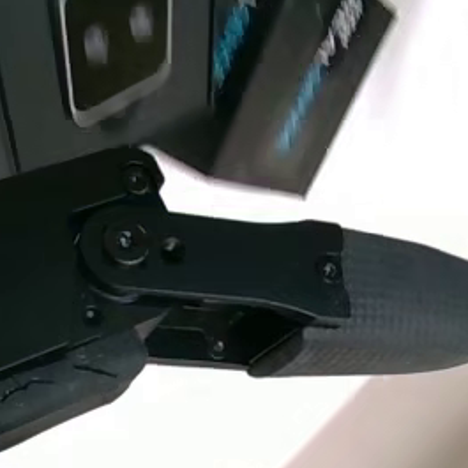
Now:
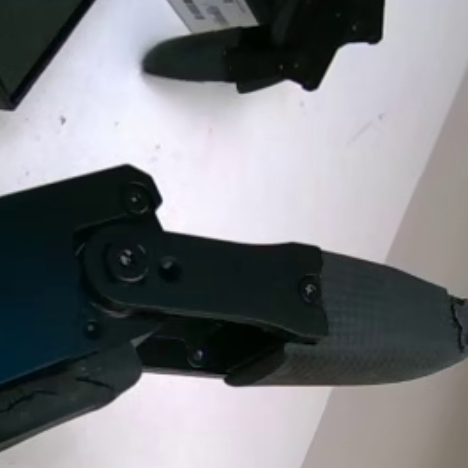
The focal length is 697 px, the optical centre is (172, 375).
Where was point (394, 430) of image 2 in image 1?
out of view
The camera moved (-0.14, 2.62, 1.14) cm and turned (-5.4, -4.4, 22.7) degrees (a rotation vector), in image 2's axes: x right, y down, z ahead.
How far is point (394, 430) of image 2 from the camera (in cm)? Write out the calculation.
In image 1: out of view, so can't triangulate
Estimated depth ~ 79.7 cm
